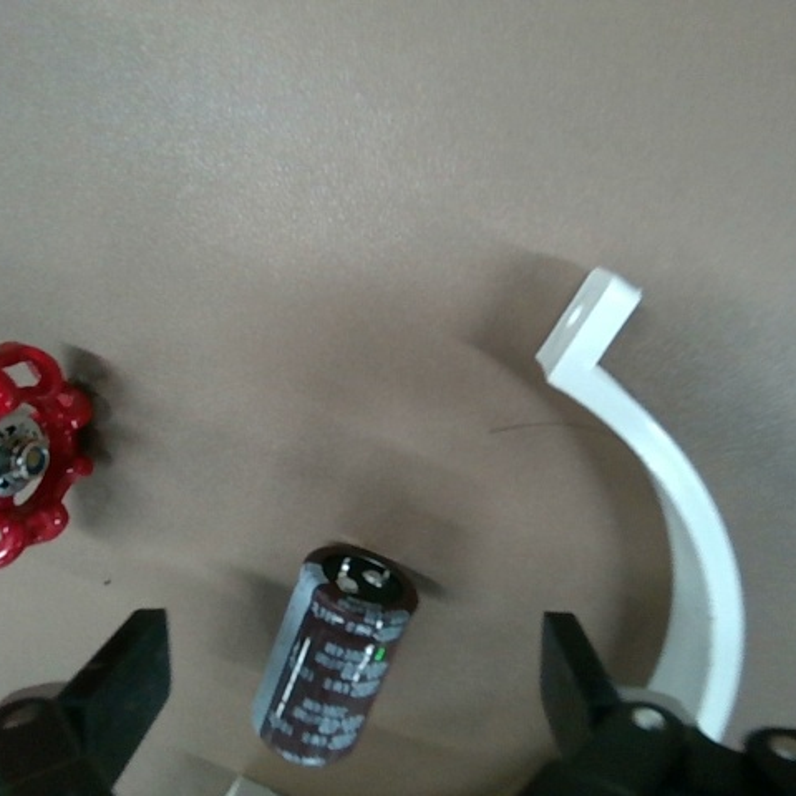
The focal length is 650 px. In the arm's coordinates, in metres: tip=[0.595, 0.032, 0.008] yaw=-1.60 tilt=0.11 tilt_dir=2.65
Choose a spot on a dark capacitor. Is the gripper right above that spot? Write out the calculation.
Dark capacitor: pixel (335, 654)
Going straight down, the gripper lands at: (354, 648)
Offset right in the image ≈ -0.003 m
Offset up in the image ≈ 0.005 m
Image right, in the arm's axes = (cos(yaw), sin(yaw)) = (cos(-1.60), sin(-1.60)) = (-0.029, -1.000)
Image up, in the arm's axes = (-sin(yaw), cos(yaw)) = (1.000, -0.029)
Move = offset right × image right + offset up × image up = -0.003 × (-0.029, -1.000) + 0.005 × (1.000, -0.029) = (0.005, 0.003) m
Goal = tip + move = (0.595, 0.032) + (0.005, 0.003) = (0.600, 0.035) m
Length of the move = √(0.005² + 0.003²) = 0.006 m
Lined up (within 0.02 m)? 0.006 < 0.02, so yes
